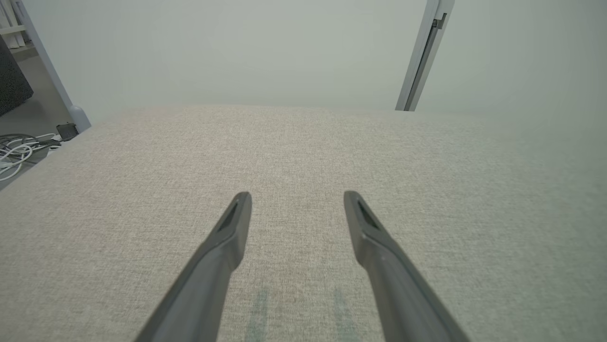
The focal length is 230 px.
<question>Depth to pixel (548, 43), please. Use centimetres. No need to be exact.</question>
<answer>The camera is 51 cm from pixel (548, 43).</answer>
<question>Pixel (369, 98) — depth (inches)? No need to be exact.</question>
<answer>It's roughly 24 in from the lens.</answer>
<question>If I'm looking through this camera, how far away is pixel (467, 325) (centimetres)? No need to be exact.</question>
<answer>It's about 13 cm away.</answer>
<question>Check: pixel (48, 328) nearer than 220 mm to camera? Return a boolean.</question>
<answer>True</answer>
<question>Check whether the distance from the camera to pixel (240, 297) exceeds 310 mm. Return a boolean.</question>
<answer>False</answer>
